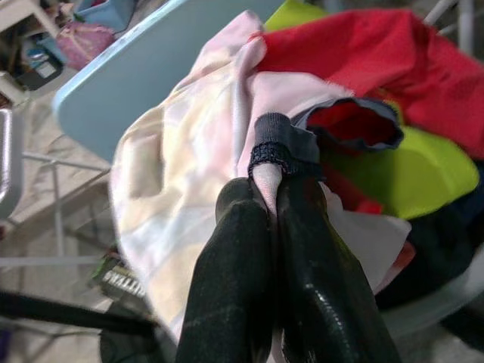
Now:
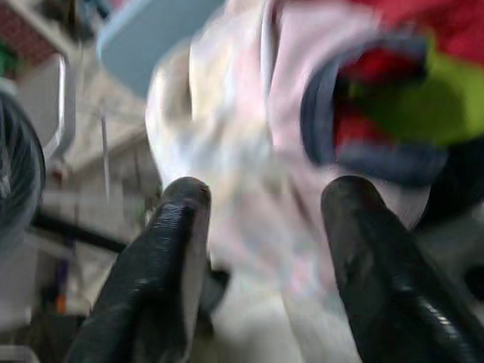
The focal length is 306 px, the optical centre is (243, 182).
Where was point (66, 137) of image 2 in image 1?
[12, 196]
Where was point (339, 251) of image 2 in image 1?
on the gripper
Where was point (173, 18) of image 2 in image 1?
[137, 78]
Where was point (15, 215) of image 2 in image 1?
out of view
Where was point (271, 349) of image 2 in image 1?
out of view
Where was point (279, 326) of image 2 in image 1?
out of view
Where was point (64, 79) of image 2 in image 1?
[10, 132]
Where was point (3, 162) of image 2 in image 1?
out of view
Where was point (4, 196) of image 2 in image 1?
out of view
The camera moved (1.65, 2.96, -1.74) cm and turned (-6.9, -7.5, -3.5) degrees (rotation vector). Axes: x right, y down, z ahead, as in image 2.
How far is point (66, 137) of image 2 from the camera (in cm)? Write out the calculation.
In image 1: (12, 196)
Lens distortion: small
Corrected for the turn = (12, 196) rotated by (6.9, 7.5, 3.5) degrees = (69, 148)
Disparity in y = 148 - 137 = 11 px
Pixels from centre = 148 - 182 = -34 px
Depth = (focal length * move down - pixels from centre * move ahead) / disparity = (306 * 2.96 - (-34) * (-1.74)) / 11 = (905.76 - 59.16) / 11 = 846.6 / 11 = 77.0 cm
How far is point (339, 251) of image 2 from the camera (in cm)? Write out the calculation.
In image 1: it moves with the camera, so can't triangulate
Estimated depth ~ 8.6 cm
